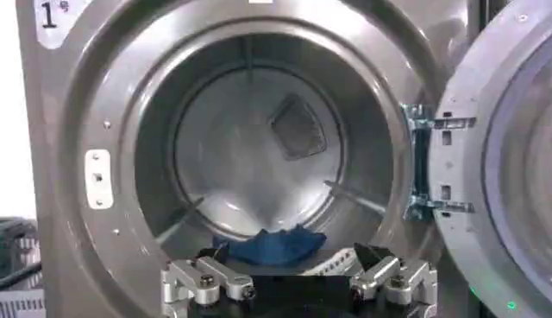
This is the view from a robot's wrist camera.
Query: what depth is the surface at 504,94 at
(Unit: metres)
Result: 0.136
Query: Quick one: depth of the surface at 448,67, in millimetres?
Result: 171
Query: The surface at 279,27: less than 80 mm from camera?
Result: Nope
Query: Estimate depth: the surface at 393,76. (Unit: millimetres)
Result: 172
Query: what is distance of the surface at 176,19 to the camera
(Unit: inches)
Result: 6.6
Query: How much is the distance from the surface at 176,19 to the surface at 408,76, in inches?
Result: 5.6
